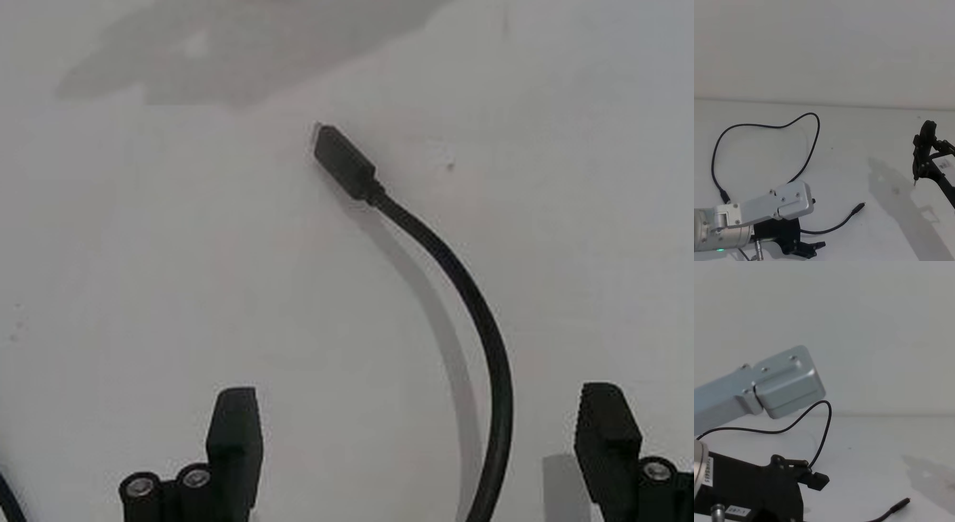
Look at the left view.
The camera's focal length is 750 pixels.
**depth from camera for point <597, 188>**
23.1 centimeters

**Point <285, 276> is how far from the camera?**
24.5 centimeters

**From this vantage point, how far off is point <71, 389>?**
24.2 centimeters

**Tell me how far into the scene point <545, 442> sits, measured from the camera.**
19.1 centimeters

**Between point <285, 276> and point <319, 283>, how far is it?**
1.2 centimeters

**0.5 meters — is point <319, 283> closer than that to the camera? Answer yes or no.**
yes

